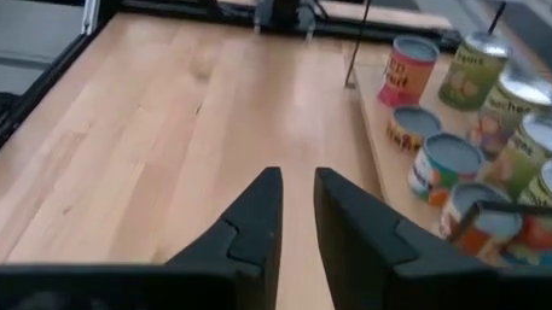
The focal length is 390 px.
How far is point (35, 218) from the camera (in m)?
0.424
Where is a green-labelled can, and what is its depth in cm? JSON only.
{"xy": [483, 53], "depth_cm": 52.3}
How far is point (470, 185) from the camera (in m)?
0.387
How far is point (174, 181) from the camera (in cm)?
48.4
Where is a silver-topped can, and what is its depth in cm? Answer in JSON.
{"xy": [523, 94], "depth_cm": 45.0}
